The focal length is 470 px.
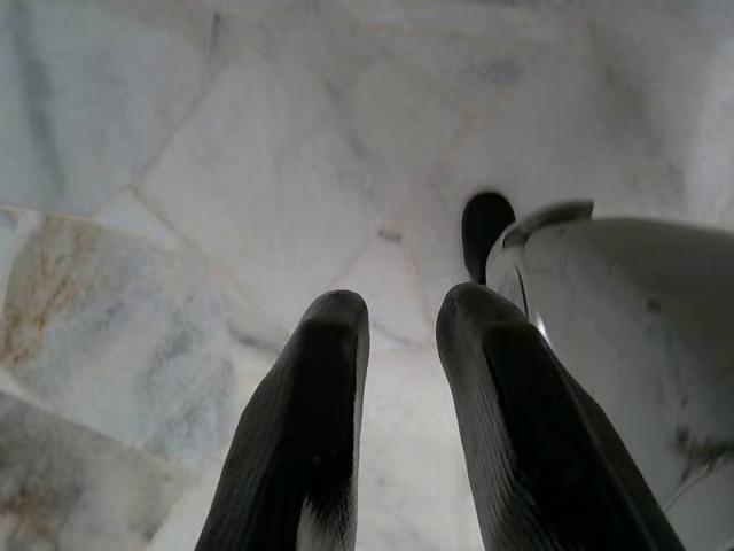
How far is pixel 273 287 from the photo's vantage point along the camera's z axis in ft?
2.266

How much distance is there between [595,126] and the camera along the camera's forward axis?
60.8cm

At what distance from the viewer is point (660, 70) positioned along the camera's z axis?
0.592 meters

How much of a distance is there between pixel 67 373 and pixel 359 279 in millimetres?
516

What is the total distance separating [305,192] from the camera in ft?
2.183

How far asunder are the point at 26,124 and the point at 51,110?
0.048m

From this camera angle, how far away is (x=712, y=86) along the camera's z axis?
1.923 feet

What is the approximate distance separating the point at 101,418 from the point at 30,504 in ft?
0.773

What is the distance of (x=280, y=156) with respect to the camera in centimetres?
66.4

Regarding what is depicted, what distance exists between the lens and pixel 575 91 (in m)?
0.606

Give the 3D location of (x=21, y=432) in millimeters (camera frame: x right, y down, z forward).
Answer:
(-595, 269, 801)

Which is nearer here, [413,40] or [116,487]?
[413,40]

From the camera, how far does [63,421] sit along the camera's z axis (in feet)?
2.566

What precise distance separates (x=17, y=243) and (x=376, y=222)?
1.916 ft

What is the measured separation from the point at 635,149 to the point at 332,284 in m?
0.445

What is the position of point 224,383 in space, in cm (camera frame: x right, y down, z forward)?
(-22.2, 16.8, 72.2)

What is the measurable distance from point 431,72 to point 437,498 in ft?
2.014

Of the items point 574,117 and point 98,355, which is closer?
point 574,117

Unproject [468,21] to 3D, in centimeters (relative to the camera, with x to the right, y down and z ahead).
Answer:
(13.2, -33.4, 61.1)

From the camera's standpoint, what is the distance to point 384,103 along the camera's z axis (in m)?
0.635
